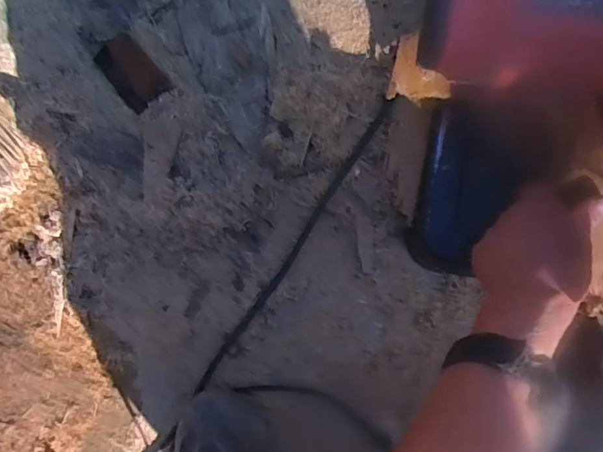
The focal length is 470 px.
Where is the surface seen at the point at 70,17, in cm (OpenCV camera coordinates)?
(-25.0, -22.6, 52.4)

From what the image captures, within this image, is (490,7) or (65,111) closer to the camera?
(490,7)

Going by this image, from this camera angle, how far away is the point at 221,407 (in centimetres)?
50.2

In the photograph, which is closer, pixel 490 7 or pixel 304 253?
pixel 490 7

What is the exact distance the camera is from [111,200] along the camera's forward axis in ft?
1.667

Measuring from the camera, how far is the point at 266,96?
1.630 ft

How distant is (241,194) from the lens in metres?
0.489

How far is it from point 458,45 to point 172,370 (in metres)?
0.427

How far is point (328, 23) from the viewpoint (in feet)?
1.677

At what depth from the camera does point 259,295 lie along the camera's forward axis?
51.3cm

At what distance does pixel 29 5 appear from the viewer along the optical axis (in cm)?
52.6

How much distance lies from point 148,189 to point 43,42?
200 millimetres

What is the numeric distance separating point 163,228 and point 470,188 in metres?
0.309

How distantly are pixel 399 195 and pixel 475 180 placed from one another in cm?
7.8

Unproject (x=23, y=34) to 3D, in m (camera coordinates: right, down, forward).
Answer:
(-0.300, -0.207, 0.525)

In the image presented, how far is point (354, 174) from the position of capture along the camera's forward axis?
48.7 centimetres

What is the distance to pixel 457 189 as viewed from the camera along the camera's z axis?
42.9cm

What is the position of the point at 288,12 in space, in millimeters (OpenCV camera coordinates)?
(-14, -231, 515)

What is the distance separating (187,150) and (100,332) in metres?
0.216

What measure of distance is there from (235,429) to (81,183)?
0.993 ft

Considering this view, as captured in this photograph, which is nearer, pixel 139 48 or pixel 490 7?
pixel 490 7
